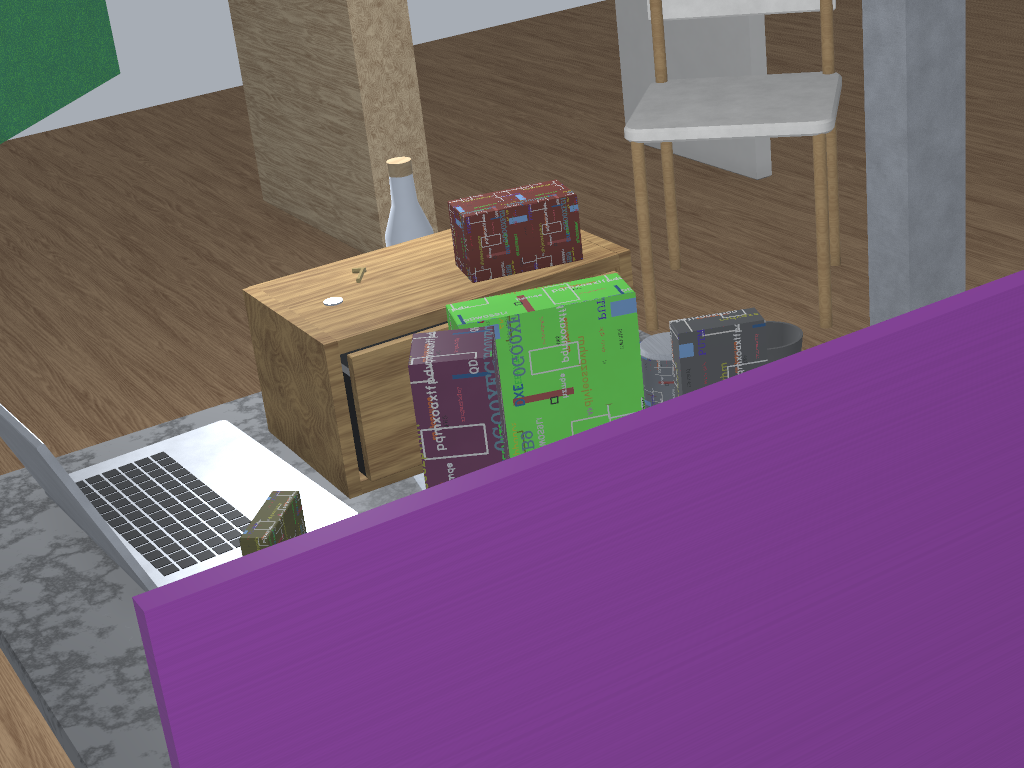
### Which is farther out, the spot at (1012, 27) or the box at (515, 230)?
spot at (1012, 27)

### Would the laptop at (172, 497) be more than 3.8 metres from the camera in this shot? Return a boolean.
false

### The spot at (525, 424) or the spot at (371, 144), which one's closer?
spot at (525, 424)

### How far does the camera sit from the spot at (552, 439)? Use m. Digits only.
1.59

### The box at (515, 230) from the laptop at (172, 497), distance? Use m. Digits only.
0.45

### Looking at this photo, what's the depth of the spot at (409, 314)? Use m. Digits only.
1.70

